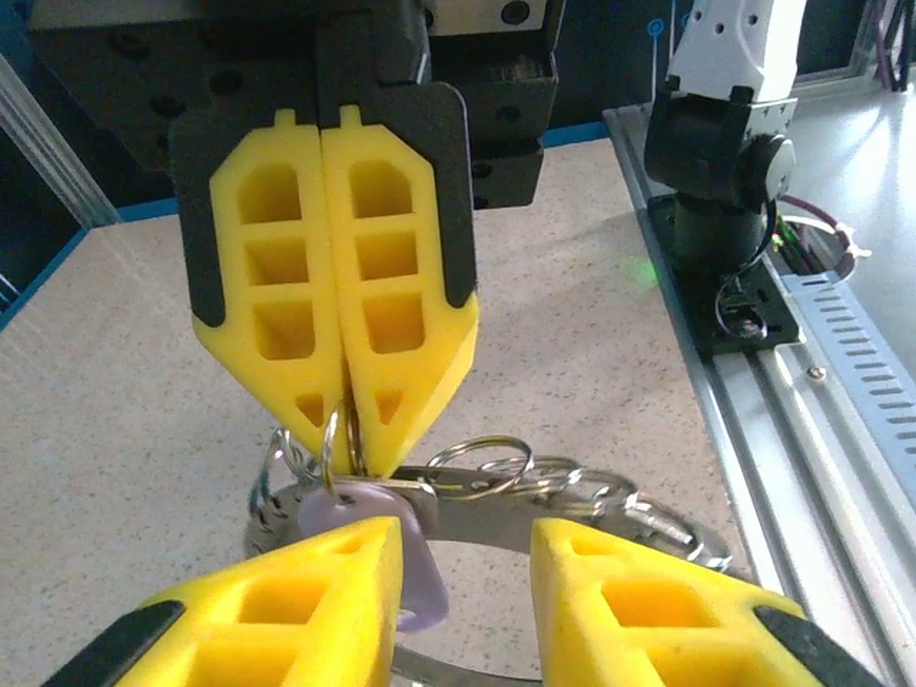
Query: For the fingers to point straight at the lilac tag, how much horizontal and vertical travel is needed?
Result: 2.6 centimeters left / 0.0 centimeters up
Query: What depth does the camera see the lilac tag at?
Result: 10.0 centimeters
